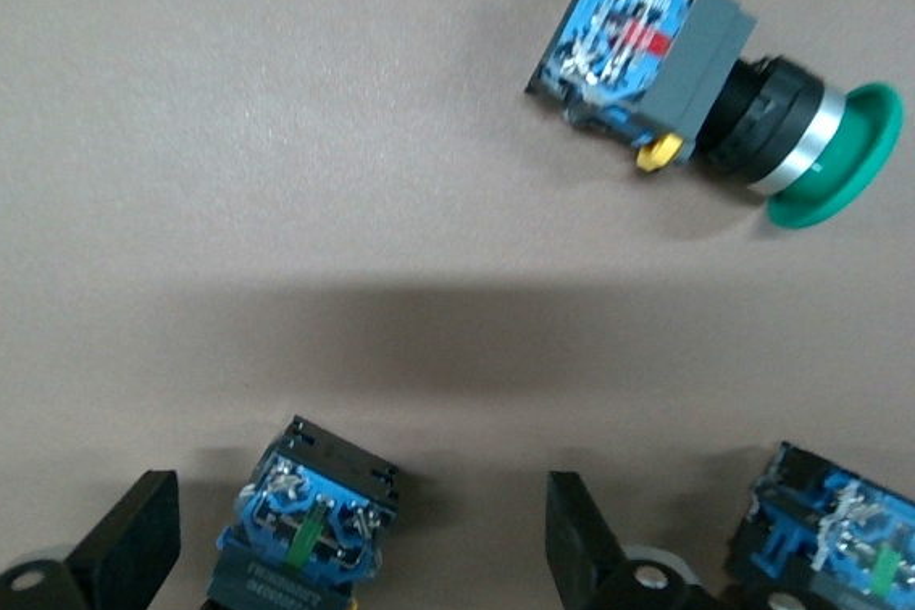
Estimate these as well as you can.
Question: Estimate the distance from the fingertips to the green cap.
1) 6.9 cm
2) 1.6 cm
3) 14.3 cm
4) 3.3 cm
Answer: 3

